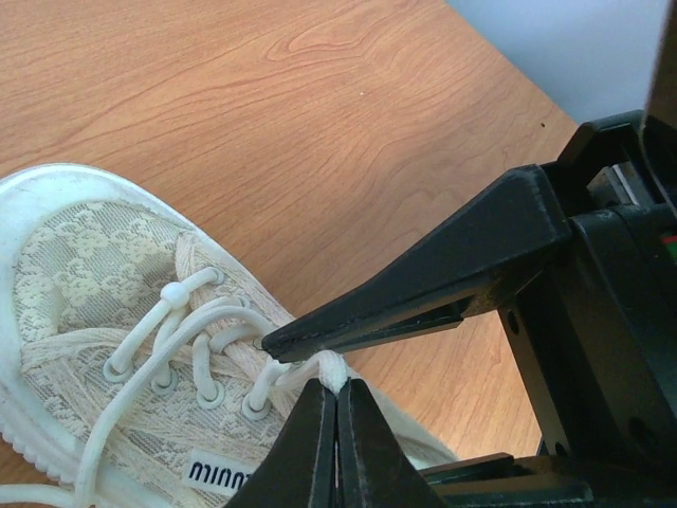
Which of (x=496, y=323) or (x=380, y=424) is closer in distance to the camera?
(x=380, y=424)

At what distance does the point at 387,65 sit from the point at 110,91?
0.249m

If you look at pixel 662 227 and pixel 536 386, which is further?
pixel 536 386

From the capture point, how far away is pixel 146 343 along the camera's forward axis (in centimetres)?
14.0

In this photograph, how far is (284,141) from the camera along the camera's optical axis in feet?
0.930

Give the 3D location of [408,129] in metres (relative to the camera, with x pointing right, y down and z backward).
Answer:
(0.063, -0.108, -0.353)

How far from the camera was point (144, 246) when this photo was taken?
0.161 m

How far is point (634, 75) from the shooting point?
51.2 cm

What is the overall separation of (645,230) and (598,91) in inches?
23.02

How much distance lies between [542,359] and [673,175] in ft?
0.182

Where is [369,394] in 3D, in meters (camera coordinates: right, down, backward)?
(0.007, 0.028, -0.084)

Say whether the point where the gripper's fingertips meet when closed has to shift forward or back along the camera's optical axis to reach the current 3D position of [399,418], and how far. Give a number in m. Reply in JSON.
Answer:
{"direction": "forward", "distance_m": 0.049}

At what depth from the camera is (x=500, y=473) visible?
11.0cm

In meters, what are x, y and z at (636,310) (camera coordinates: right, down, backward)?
(0.056, 0.010, -0.076)

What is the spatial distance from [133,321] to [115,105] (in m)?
0.151

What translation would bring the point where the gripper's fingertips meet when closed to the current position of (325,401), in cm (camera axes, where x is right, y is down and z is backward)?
(-0.3, -0.5, 1.3)

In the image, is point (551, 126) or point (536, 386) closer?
point (536, 386)

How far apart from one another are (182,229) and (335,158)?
0.155 m

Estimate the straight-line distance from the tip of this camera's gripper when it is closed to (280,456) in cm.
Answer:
3.4

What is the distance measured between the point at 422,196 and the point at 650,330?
25.1 centimetres

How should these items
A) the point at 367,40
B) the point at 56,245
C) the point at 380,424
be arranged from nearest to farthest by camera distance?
the point at 380,424 → the point at 56,245 → the point at 367,40

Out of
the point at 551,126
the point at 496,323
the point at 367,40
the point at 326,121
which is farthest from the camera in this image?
the point at 551,126

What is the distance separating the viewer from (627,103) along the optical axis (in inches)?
20.87

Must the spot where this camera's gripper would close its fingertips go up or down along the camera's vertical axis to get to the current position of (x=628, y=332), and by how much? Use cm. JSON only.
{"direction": "up", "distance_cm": 2.0}

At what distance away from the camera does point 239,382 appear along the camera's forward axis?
0.137 m

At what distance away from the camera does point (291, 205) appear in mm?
260

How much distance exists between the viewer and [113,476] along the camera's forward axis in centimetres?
12.5
